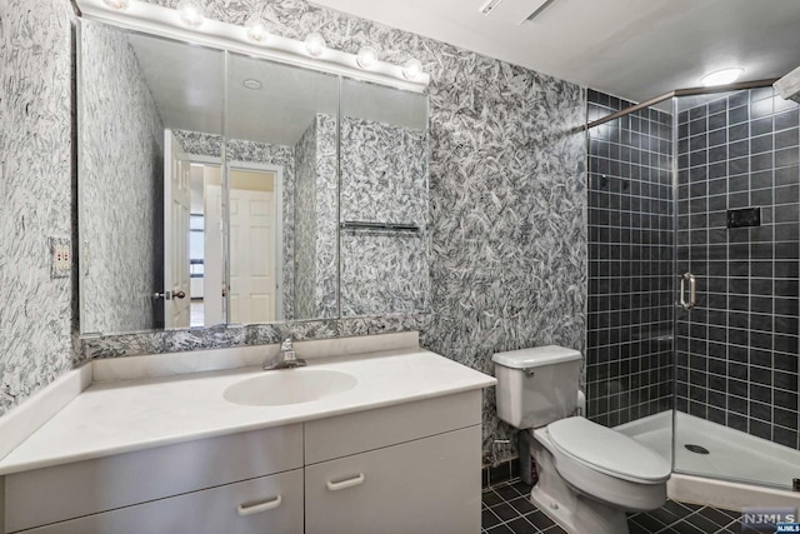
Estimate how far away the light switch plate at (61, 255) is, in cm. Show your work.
Opposite edges: (59, 237), (61, 278)
Real size ≈ 11.5 cm
Size in the image = √((61 - 59)² + (278 - 237)²) = 41 px
Focal length ≈ 370 px
Distance from the camera = focal length × real size / size in the image = 370 × 11.5 / 41 = 103.8 cm
